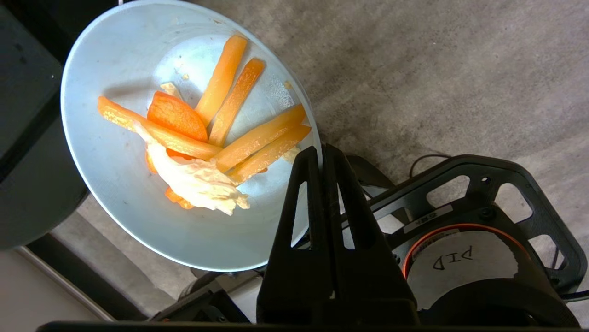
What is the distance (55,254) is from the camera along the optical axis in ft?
3.458

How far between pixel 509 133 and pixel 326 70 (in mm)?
455

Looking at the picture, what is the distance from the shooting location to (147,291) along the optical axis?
1131 millimetres

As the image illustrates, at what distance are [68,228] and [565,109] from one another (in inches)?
59.53

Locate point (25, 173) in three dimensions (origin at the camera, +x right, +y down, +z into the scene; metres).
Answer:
(-0.358, 0.007, 0.386)

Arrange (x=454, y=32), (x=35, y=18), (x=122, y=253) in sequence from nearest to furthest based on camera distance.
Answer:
(x=35, y=18) < (x=454, y=32) < (x=122, y=253)

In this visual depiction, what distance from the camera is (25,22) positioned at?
293mm

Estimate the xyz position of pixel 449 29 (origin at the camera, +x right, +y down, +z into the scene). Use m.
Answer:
(0.322, -0.290, 0.615)

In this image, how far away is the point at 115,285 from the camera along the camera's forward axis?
1144 millimetres

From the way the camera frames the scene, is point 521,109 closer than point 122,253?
Yes

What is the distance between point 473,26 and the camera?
606 mm

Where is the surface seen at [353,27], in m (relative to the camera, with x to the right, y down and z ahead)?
(0.125, -0.304, 0.640)

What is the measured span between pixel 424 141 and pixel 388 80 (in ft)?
0.583

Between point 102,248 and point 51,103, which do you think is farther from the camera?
point 102,248

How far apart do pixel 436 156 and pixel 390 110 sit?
169 mm

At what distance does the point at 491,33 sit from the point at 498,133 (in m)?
0.227

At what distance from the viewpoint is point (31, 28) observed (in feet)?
0.967

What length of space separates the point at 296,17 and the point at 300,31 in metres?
0.030

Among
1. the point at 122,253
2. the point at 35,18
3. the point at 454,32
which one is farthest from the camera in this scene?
the point at 122,253

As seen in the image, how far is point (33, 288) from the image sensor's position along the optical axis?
0.901m

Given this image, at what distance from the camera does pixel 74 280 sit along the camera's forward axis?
3.456 ft

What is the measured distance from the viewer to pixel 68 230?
105.4 cm

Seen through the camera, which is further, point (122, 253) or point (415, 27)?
point (122, 253)
